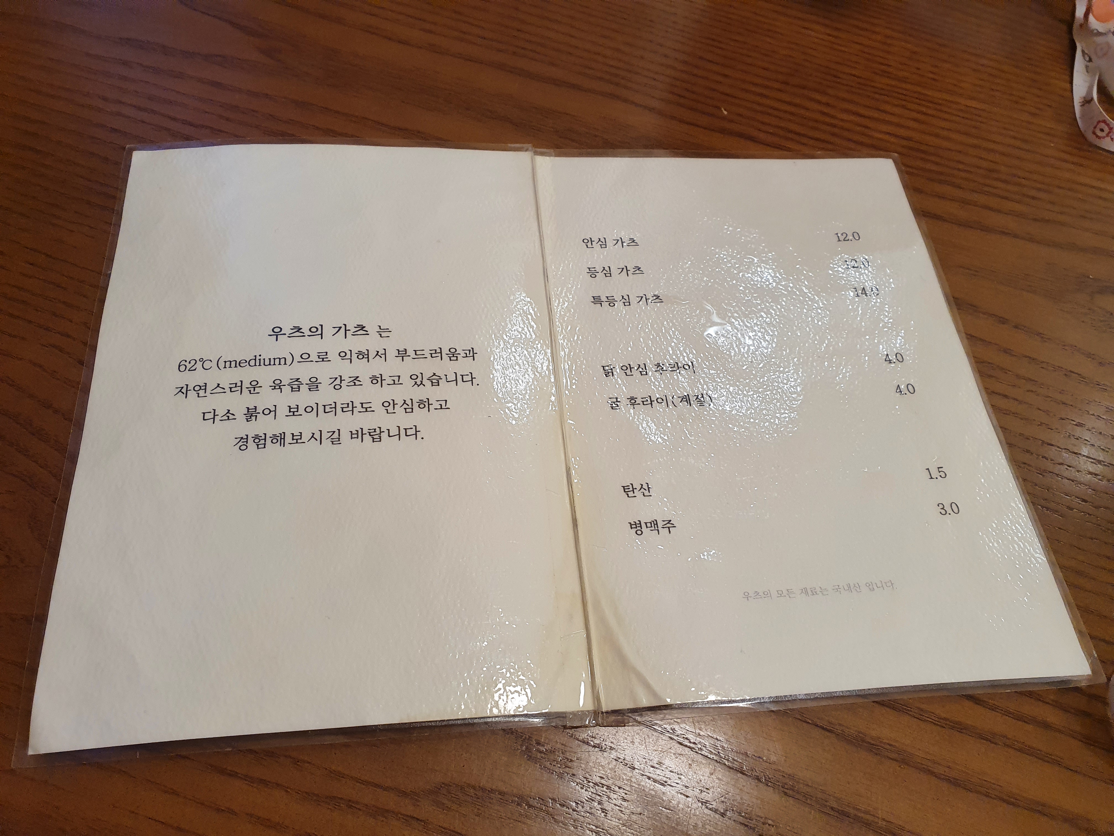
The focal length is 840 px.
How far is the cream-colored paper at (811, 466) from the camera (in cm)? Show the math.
Endpoints: (582, 585), (1064, 585)
Physical size ≈ 16.6 cm
Size in the image = 1064 - 582 = 482 px
Depth = focal length · physical size / size in the image = 840 · 16.6 / 482 = 28.9 cm
